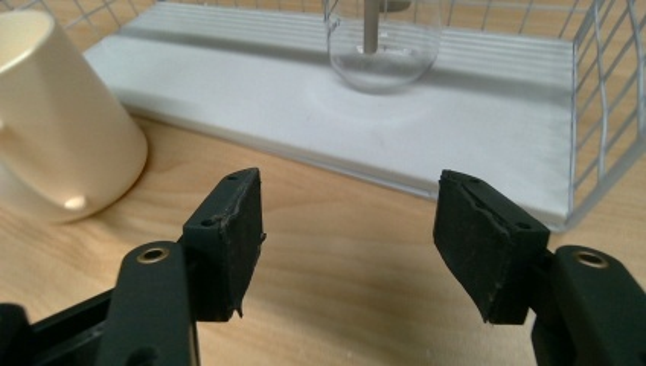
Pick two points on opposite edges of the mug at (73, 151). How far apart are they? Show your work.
Physical span: about 9.6 cm
Edges: (73, 44), (73, 220)
Span in pixels = 220 - 44 = 176 px
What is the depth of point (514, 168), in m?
0.166
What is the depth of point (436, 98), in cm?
20.5
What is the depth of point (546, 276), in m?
0.069
